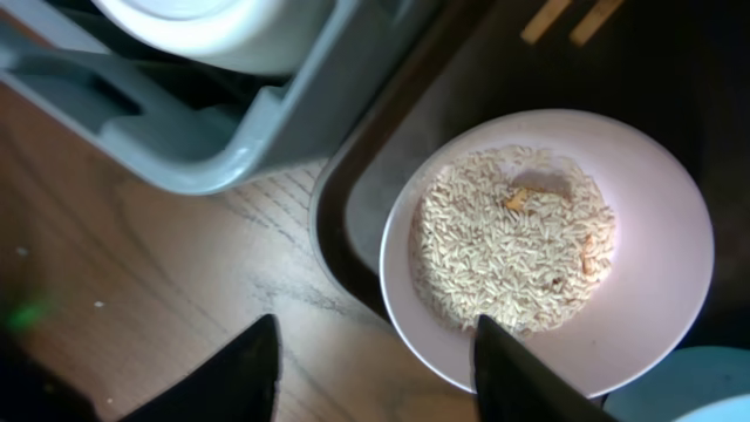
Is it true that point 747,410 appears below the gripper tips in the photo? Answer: Yes.
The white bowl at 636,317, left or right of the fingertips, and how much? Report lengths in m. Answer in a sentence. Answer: In the left-right direction, the white bowl at 636,317 is displaced from the claw by 0.110 metres right.
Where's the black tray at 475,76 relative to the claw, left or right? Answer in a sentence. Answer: With respect to the fingers, the black tray at 475,76 is located on the right.
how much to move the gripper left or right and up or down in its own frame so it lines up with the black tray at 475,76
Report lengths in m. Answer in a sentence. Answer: Aligning the claw with the black tray at 475,76 in the gripper frame takes 0.046 metres right and 0.054 metres up.
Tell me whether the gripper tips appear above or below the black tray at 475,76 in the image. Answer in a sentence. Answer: The gripper tips appear below the black tray at 475,76 in the image.
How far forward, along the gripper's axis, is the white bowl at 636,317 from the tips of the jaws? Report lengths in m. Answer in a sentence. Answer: Ignoring sideways offset, the white bowl at 636,317 is ahead of the fingertips along the gripper's axis by 0.053 metres.
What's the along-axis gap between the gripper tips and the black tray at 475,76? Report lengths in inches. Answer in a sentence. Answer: The approach-axis offset between the TCP and the black tray at 475,76 is 4.4 inches.
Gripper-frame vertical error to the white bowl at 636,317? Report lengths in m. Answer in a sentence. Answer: The up/down move of the end effector in its own frame that lines it up with the white bowl at 636,317 is 0.035 metres down.
